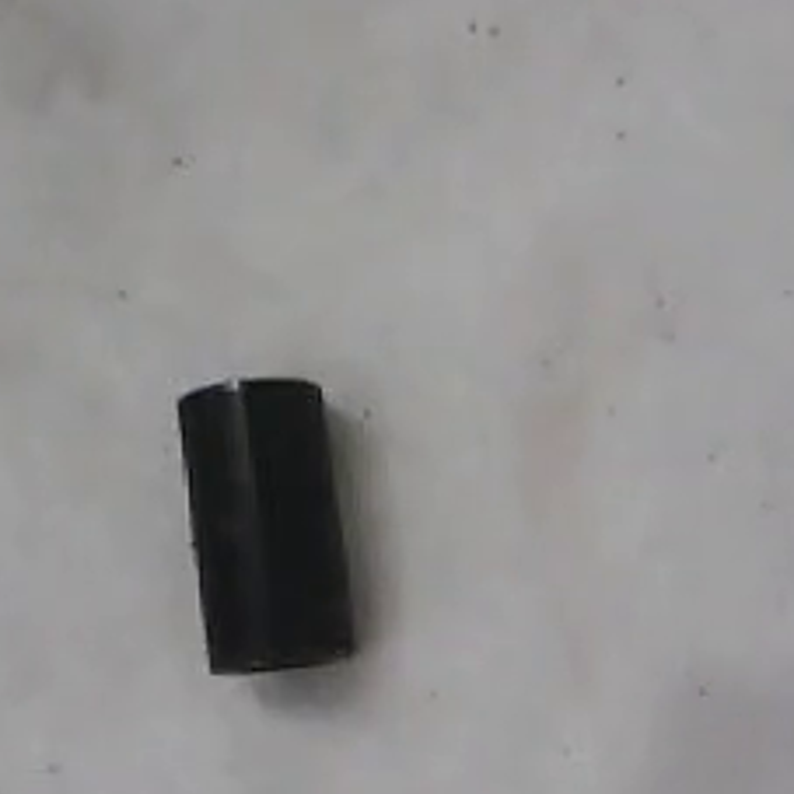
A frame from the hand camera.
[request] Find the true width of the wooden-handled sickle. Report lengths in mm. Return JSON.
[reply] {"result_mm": null}
